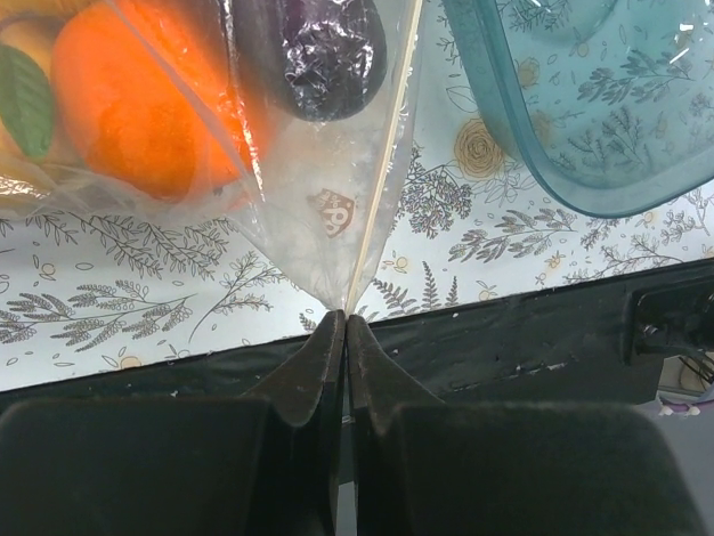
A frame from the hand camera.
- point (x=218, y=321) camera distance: 10.3 inches
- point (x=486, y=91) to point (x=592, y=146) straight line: 5.2 inches
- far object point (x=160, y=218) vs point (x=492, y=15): point (x=160, y=218)
